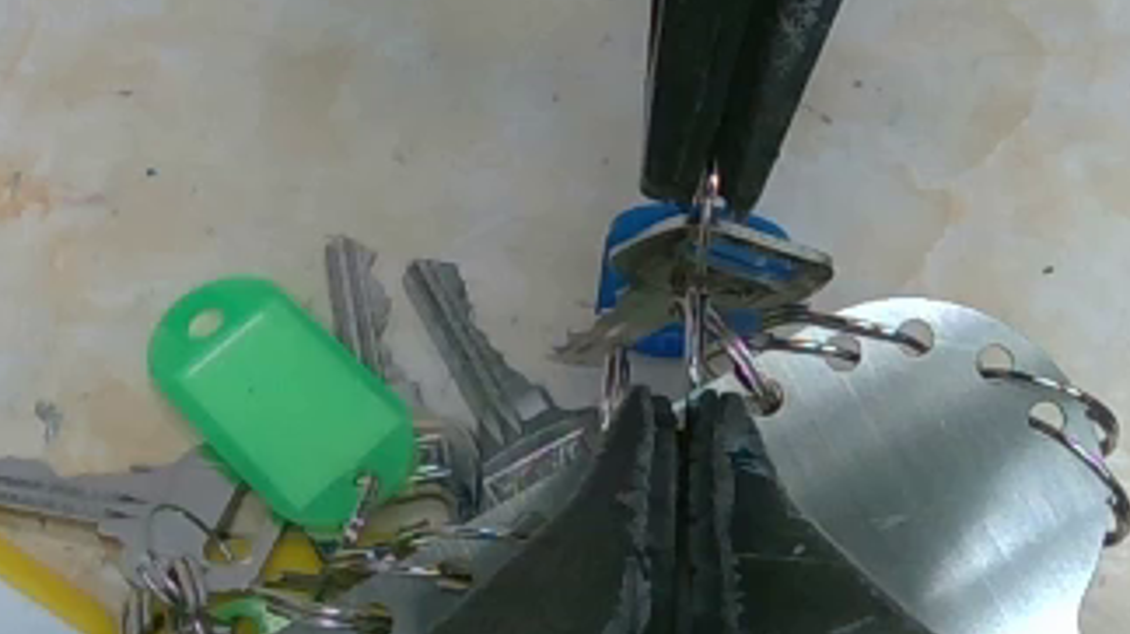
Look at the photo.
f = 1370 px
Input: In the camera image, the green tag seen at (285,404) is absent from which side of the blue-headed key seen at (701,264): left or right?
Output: right
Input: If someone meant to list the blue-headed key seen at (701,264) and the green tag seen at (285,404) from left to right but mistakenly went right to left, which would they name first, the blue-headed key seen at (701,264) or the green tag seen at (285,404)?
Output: the blue-headed key
